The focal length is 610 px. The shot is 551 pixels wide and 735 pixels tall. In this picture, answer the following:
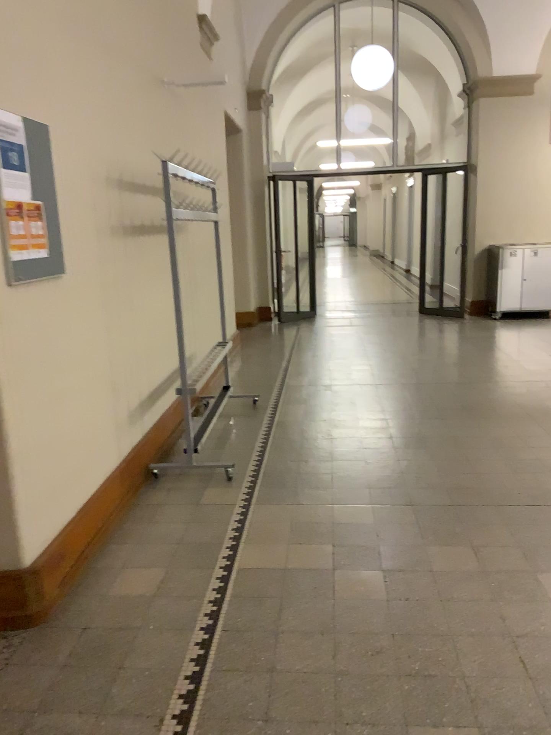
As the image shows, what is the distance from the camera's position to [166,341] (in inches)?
170

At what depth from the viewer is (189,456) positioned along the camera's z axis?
370 cm

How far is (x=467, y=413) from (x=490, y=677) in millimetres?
2692

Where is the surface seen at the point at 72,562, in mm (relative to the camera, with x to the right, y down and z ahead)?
(-830, 833, 2508)

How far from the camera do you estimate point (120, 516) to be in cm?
307

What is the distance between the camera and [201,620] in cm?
223

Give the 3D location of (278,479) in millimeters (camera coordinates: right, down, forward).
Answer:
(23, 679, 3461)

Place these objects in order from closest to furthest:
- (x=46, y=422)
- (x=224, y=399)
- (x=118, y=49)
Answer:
(x=46, y=422)
(x=118, y=49)
(x=224, y=399)

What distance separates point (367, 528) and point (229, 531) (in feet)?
2.12

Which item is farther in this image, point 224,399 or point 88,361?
point 224,399

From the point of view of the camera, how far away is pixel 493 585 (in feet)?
7.77

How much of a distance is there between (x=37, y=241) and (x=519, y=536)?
2.36m

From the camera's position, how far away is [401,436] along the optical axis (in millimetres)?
4035

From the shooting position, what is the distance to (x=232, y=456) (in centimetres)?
381

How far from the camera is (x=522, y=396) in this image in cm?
477

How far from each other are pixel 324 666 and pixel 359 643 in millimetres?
162

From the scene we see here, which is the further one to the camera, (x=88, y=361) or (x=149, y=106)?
(x=149, y=106)

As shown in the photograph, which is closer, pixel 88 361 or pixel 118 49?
pixel 88 361

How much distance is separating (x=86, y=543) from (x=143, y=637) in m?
0.66

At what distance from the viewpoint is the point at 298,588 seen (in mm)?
2408

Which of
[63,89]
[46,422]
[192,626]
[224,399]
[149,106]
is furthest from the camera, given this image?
[224,399]

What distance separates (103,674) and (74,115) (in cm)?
224

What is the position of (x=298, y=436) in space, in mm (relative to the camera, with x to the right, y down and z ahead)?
(163, 519, 4129)
